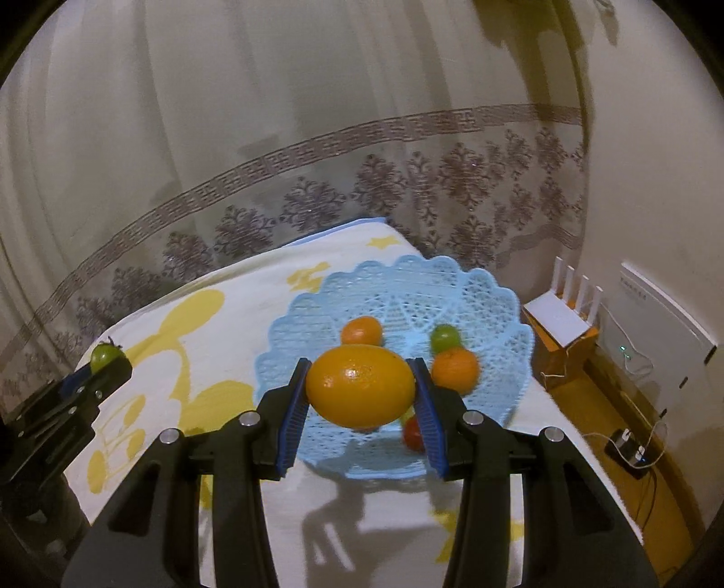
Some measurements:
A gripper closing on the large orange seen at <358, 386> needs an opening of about 4.2 cm.
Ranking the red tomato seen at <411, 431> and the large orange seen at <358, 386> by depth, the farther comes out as the red tomato.
